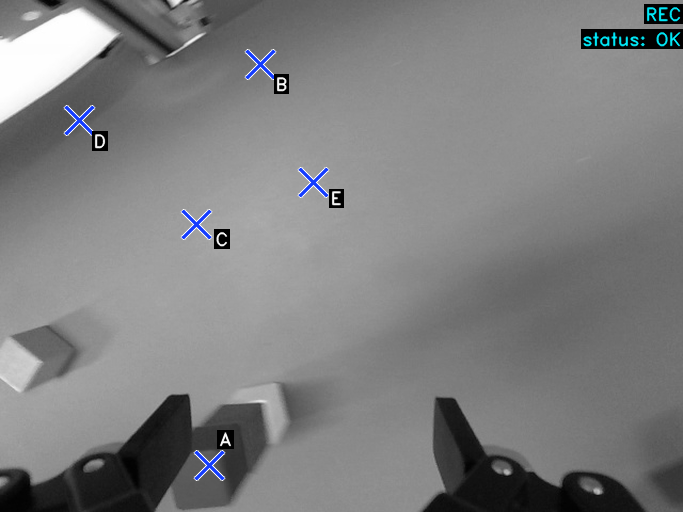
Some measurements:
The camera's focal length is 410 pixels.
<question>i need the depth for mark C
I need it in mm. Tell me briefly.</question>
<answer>Estimated at 469 mm.</answer>
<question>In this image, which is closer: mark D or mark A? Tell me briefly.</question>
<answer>mark A</answer>
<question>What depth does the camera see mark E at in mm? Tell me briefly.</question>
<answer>Somewhere near 448 mm.</answer>
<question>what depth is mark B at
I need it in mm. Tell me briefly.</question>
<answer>Estimated at 443 mm.</answer>
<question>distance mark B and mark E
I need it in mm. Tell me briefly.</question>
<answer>The distance is about 140 mm.</answer>
